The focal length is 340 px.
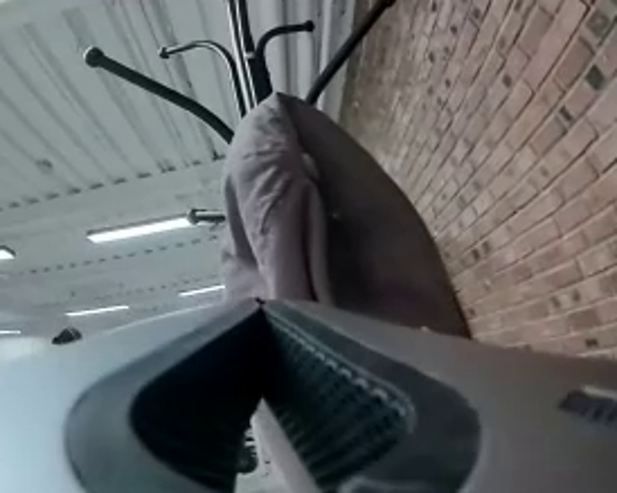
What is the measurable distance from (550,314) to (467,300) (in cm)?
43.7

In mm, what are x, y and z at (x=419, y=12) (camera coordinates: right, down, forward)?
(403, -754, 943)

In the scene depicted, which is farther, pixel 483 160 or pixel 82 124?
pixel 82 124

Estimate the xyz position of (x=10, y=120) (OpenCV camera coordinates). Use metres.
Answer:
(-2.097, -0.757, 1.736)

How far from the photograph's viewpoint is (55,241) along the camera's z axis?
10.571ft

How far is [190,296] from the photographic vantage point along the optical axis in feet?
15.295

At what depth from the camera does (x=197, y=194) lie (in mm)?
3178

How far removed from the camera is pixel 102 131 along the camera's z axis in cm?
216.9

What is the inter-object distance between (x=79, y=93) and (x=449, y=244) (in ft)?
7.526

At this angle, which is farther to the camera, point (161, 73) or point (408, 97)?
point (161, 73)

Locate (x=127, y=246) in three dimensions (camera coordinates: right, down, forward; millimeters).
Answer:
(-2193, 88, 3878)

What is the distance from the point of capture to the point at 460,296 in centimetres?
136.7

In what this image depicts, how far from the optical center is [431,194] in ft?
4.419

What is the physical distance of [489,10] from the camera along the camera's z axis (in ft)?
2.219

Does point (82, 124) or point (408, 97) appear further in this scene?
point (82, 124)

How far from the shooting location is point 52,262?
3.604 metres

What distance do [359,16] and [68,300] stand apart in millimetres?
4892

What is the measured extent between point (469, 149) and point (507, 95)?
25.8cm

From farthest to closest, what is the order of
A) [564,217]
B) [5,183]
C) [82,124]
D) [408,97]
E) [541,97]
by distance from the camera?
[5,183]
[82,124]
[408,97]
[564,217]
[541,97]

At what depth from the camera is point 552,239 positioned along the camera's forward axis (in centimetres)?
80.8

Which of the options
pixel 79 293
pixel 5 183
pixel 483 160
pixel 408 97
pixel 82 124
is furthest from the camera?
pixel 79 293

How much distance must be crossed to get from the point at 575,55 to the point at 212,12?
1743 mm

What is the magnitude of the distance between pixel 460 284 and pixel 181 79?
6.510 feet
